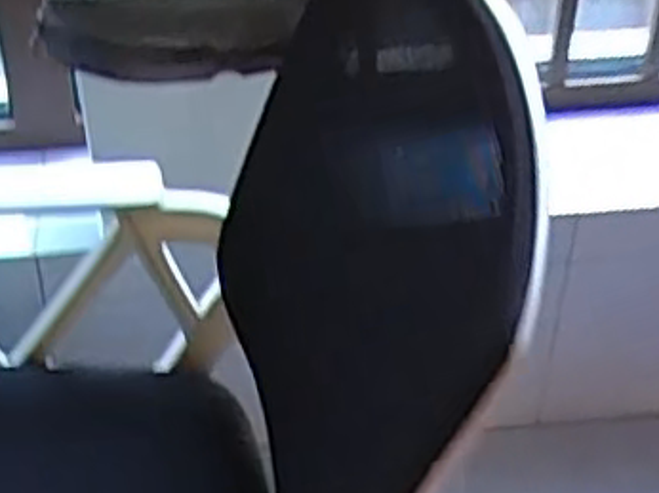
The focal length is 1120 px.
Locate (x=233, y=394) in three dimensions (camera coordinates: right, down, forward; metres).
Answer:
(-0.085, 0.129, 0.989)

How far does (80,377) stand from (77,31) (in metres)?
0.34

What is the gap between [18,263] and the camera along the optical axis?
1205mm

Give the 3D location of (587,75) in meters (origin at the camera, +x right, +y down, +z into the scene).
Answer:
(0.304, -0.204, 1.360)

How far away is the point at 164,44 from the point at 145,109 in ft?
0.32

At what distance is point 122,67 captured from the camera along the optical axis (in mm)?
1075

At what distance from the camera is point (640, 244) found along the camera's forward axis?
49.46 inches

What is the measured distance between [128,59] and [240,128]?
15.3 centimetres

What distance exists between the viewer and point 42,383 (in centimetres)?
96.6

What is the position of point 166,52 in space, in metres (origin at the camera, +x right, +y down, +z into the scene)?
(-0.154, -0.184, 1.050)

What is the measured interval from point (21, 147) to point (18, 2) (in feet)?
0.59

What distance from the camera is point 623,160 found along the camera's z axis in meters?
1.36

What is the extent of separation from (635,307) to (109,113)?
2.021 ft

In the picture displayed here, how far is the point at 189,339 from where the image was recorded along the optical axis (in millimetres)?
970

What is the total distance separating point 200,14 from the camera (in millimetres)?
1044

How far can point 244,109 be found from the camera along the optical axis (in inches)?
44.66

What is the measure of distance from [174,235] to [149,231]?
0.80 inches

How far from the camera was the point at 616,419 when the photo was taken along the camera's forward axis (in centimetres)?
144.6
